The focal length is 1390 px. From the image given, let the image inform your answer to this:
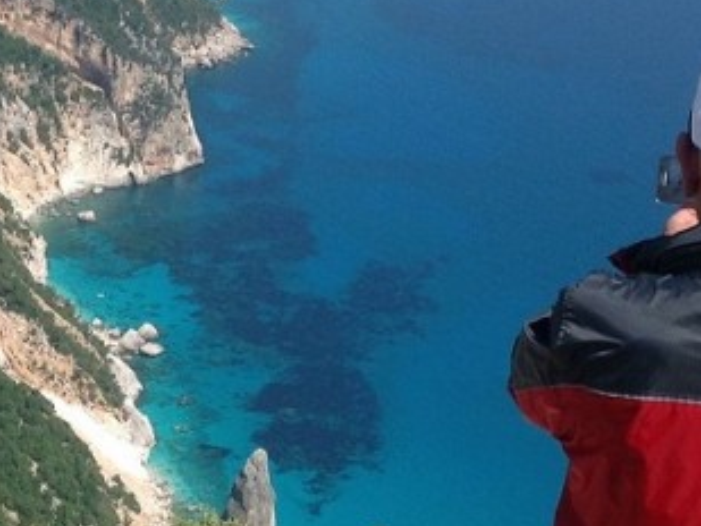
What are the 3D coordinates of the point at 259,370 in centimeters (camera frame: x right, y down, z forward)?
(-221, 261, 3372)

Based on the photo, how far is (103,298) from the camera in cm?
3599

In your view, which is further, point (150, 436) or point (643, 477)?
point (150, 436)

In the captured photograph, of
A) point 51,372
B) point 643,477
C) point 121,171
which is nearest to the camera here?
point 643,477

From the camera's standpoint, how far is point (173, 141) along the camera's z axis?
4437 cm

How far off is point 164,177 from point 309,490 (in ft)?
55.6

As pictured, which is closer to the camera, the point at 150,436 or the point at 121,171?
the point at 150,436

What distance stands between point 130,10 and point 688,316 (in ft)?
161

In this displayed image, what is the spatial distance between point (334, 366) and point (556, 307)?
3245 centimetres

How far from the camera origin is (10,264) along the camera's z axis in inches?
1258

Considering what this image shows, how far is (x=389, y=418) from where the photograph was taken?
32.5 metres

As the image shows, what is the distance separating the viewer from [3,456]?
22357 mm

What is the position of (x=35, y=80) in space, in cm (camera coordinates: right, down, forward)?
(-983, -569, 4259)

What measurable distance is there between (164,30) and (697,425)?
50.4 metres

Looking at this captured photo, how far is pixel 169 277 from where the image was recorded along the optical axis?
124ft

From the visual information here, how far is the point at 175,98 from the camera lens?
150 feet

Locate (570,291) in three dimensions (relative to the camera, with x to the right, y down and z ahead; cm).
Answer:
(29, 4, 190)

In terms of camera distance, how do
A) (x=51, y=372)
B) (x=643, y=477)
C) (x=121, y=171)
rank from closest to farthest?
(x=643, y=477)
(x=51, y=372)
(x=121, y=171)

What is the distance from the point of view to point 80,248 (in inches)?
1520

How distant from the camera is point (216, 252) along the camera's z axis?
129 feet

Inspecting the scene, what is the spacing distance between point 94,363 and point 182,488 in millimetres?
3896

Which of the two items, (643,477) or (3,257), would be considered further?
(3,257)

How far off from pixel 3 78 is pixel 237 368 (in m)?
13.5
